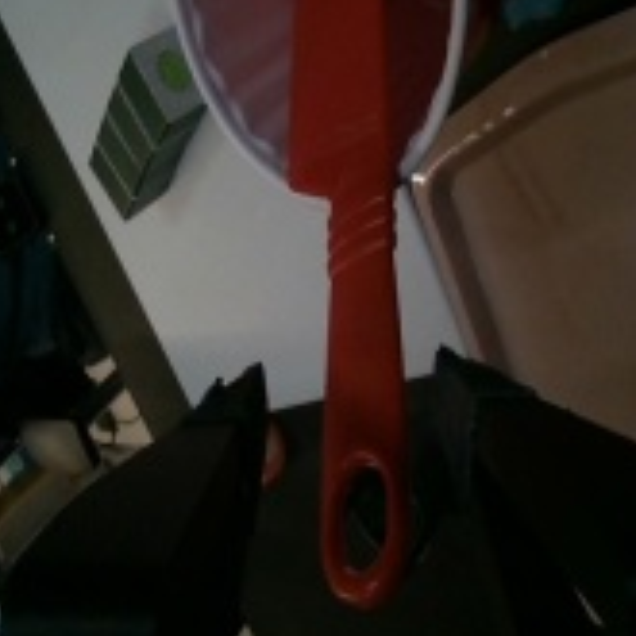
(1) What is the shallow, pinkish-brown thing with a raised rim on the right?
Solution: A tray
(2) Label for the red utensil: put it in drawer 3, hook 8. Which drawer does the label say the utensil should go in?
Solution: The label says it goes in drawer 3.
(3) is the spot at (337, 98) behind the spot at (402, 310) depth-wise
Return a boolean.
Solution: False
(4) I want to know how far the spot at (94, 294) is from the camera. Reply in plain English.
Solution: The camera is 54.3 cm from the spot at (94, 294).
(5) What's the distance from my viewpoint to the spot at (129, 634)? Reply in plain English.
Solution: Looks like 7.0 cm.
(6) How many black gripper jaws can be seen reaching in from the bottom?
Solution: There are two black gripper jaws.
(7) Which of the red knife at (344, 252) and the spot at (452, 371) is at the front, depth-wise? Reply in plain English.
Solution: The spot at (452, 371), by the look of it.
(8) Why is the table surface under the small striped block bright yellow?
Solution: It isn't yellow; it's white.
